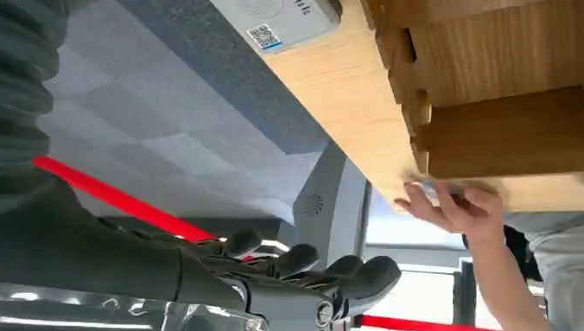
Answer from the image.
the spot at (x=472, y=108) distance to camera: 0.26m.
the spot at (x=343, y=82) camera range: 0.40m.
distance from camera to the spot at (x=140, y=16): 1.48m.
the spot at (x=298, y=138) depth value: 2.04m.
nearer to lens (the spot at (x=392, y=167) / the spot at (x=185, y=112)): The spot at (x=392, y=167).
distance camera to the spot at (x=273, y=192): 2.82m.
